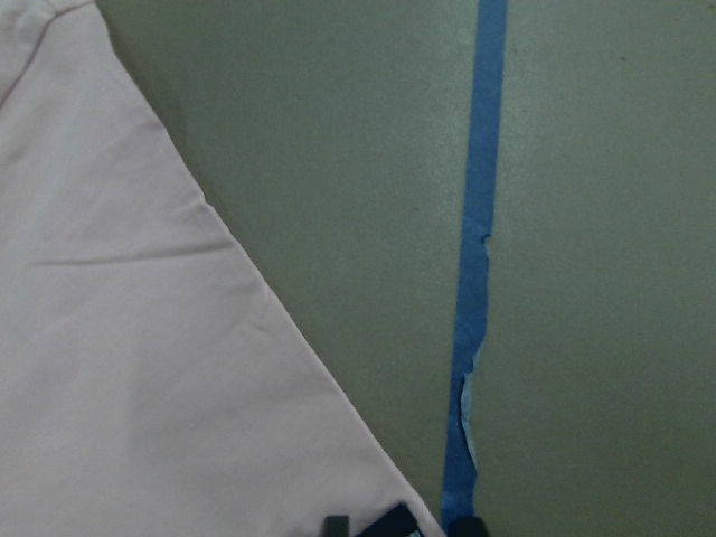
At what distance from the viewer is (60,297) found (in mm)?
171

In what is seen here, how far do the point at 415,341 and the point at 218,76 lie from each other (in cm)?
11.6

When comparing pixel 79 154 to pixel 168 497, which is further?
pixel 79 154

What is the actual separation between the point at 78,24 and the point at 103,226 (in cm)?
7.9

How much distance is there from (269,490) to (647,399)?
0.12 metres

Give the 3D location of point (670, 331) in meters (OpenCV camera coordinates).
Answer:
(0.097, 0.020, 0.161)

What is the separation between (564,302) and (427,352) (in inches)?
1.82

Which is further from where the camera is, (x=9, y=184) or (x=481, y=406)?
(x=9, y=184)

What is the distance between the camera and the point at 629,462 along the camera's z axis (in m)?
0.15

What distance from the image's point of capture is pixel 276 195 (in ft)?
0.57

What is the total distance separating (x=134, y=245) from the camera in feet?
0.57

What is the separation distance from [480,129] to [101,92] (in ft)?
0.44

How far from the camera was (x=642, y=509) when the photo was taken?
0.15 meters

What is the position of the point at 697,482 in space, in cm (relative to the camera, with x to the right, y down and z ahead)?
(10.0, 6.4, 15.2)

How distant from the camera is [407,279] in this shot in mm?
167

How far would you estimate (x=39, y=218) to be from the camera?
17.6cm

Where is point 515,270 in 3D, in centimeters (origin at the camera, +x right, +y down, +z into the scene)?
(5.0, 0.1, 16.6)

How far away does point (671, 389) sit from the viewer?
0.517ft

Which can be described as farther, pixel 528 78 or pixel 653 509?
pixel 528 78

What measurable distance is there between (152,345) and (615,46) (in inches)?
7.35

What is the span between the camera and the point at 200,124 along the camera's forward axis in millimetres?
181
